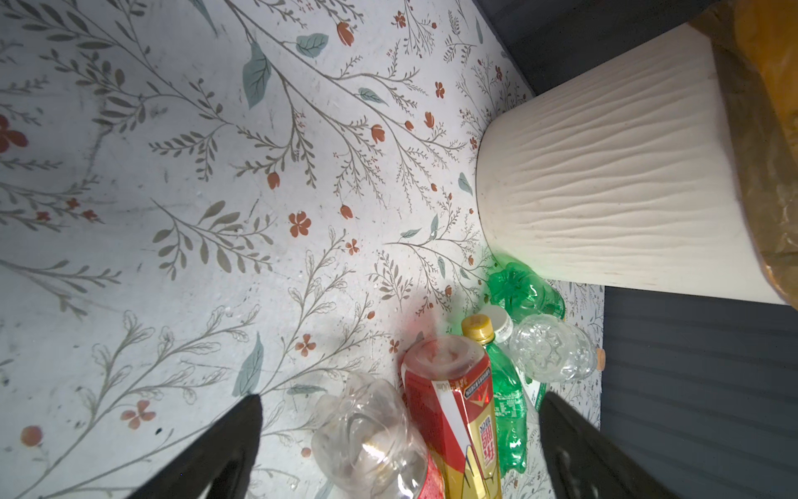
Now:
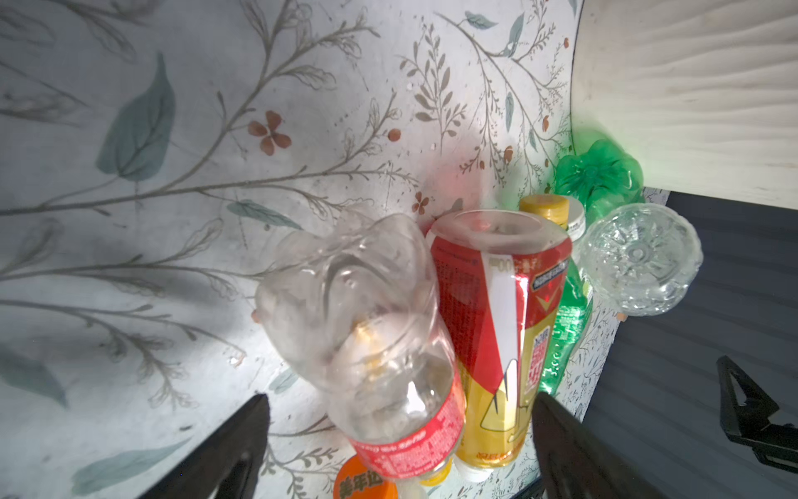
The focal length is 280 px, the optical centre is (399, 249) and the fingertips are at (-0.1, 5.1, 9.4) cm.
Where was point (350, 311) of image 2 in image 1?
[360, 436]
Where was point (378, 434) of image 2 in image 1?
out of view
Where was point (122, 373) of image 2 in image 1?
out of view
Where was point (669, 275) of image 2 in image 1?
[566, 363]
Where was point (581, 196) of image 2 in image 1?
[506, 304]
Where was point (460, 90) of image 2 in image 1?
[406, 272]
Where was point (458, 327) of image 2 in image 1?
[431, 428]
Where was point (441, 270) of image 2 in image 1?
[413, 391]
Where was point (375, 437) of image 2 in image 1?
out of view
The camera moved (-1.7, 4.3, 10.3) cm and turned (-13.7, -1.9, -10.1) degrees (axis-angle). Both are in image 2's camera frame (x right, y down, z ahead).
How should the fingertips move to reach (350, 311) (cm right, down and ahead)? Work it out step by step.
Match in image 1: (360, 436)
Lens distortion: small, but non-square pixels can throw off triangulation
Depth by eye ≈ 8.6 cm
Right of the camera = (x - centre x) × depth / focal length = (350 - 399) × 8.6 / 280 = -1.5 cm
Down from the camera = (y - centre y) × depth / focal length = (311 - 249) × 8.6 / 280 = 1.9 cm
From the fingertips = (right, down, depth) - fingertips = (-1.5, 1.9, 8.6) - (-0.1, 5.1, 9.4) = (-1.4, -3.2, -0.8) cm
Between the fingers? no
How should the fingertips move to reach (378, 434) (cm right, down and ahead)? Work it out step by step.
Match in image 1: out of view, so can't triangulate
Depth by eye ≈ 10.3 cm
Right of the camera ≈ -0.8 cm
Down from the camera ≈ 6.3 cm
From the fingertips = (right, down, depth) - fingertips = (-0.8, 6.3, 10.3) - (-0.1, 5.1, 9.4) = (-0.7, 1.2, 0.9) cm
Between the fingers? maybe
